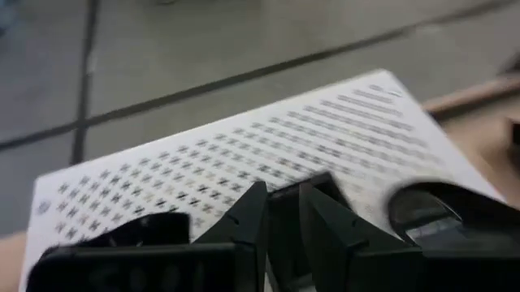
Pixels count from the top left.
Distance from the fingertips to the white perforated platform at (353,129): 126 mm.
